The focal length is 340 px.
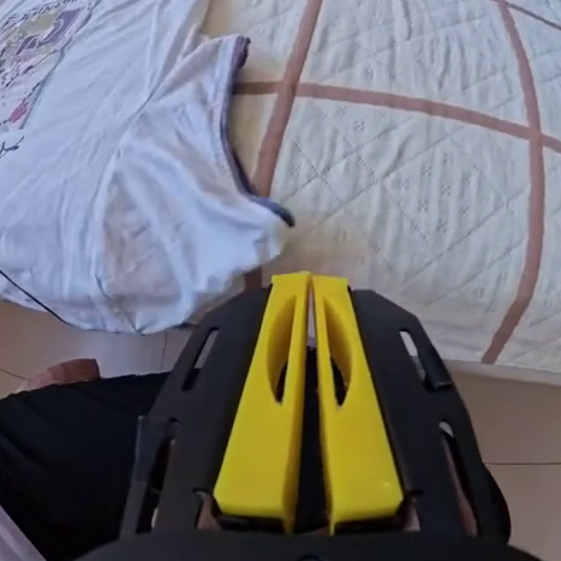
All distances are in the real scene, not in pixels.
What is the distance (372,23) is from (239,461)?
316 millimetres

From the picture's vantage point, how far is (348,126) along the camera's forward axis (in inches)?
8.46

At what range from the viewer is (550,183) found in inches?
7.58

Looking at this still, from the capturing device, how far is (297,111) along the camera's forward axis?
0.723 ft

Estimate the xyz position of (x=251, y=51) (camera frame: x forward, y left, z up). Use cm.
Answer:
(23.4, 2.6, 17.9)

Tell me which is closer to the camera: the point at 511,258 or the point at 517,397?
the point at 511,258

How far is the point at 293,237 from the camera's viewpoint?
0.216 m

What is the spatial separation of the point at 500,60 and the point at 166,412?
1.111 feet

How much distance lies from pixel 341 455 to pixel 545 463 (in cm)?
102.2

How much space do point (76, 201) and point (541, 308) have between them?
34.9 cm

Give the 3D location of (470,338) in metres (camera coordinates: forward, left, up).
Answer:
(0.221, -0.140, -0.040)

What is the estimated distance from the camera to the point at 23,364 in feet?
2.851

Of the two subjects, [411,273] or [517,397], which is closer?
[411,273]

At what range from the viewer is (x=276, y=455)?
0.064m

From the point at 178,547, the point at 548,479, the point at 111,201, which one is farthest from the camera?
the point at 548,479

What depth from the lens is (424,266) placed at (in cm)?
20.5

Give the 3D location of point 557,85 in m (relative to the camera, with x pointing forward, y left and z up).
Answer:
(0.210, -0.237, 0.186)

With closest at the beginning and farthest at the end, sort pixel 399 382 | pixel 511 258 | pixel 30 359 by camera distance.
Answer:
pixel 399 382
pixel 511 258
pixel 30 359

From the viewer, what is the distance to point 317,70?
0.739 ft

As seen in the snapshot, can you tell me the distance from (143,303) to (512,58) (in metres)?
0.372

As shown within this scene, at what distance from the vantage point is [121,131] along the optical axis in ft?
0.747

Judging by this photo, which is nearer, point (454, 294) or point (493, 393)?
point (454, 294)

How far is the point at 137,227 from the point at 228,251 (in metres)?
0.068
